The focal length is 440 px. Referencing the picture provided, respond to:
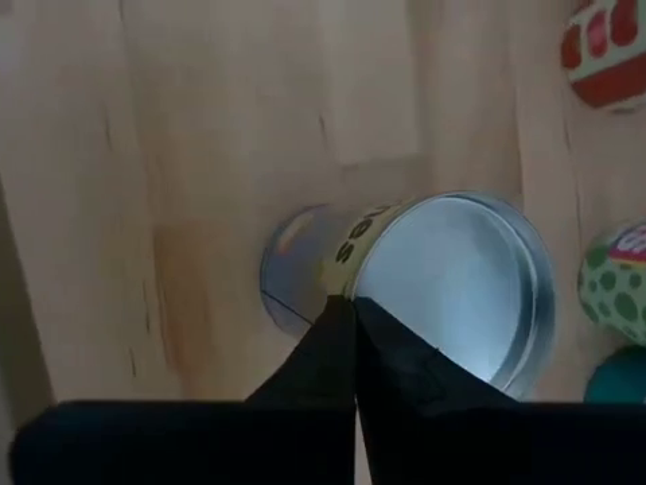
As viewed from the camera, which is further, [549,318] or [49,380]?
[49,380]

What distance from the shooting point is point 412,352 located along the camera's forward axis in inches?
2.97

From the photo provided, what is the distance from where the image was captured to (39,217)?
19.8cm

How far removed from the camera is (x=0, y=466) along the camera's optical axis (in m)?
0.206

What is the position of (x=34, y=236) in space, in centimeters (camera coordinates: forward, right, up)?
(19.9, -13.4, 0.3)

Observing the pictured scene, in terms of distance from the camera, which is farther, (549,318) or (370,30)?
(370,30)

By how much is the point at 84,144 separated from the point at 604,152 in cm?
25.4

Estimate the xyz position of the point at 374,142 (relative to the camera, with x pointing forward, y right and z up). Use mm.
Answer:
(210, 25, 48)

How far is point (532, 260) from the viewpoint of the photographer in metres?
0.129

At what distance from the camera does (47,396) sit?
20.6cm

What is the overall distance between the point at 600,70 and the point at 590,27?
0.020 metres

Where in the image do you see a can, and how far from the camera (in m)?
[451, 291], 0.128 m

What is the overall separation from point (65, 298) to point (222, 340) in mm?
76

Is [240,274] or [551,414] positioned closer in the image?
[551,414]

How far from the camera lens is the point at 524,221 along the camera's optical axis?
127mm

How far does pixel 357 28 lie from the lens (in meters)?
0.205

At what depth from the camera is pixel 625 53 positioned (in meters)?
0.180

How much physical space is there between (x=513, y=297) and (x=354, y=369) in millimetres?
83
